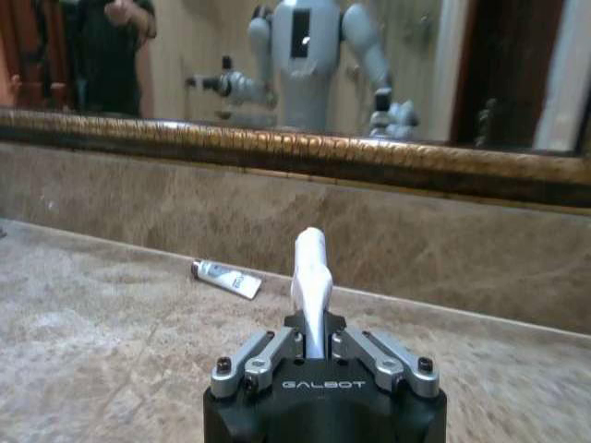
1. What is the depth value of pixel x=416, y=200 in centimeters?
The camera sees pixel x=416, y=200 at a depth of 42.0 cm.
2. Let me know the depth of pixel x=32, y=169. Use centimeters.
The distance between the lens and pixel x=32, y=169 is 59.1 cm.
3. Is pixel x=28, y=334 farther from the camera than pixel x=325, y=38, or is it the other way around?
Looking at pixel x=28, y=334 and pixel x=325, y=38, the one further back is pixel x=325, y=38.
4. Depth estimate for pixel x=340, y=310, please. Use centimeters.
The depth of pixel x=340, y=310 is 43.1 cm.
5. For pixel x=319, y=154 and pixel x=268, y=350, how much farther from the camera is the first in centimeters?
How much farther pixel x=319, y=154 is than pixel x=268, y=350 from the camera: 28.8 cm.
